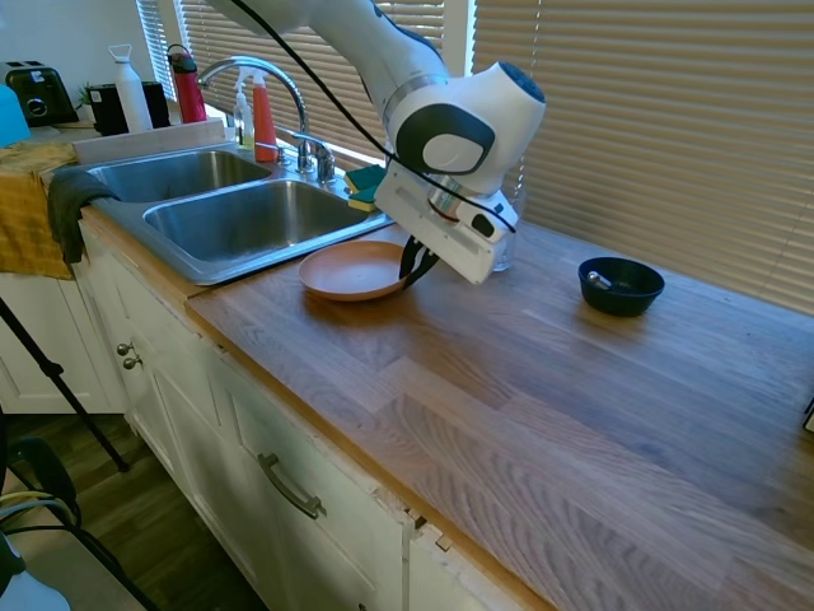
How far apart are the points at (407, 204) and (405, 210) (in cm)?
1.1
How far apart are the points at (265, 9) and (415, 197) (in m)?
0.337
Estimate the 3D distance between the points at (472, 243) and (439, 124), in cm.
19.7
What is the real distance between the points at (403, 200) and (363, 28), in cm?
22.3
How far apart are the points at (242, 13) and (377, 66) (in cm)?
21.3
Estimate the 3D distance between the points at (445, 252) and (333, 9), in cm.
31.8
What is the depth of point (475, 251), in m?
0.663
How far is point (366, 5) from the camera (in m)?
0.505
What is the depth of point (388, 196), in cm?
69.5
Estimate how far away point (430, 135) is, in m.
0.504
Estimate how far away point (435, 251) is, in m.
0.695
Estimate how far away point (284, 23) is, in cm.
38.6
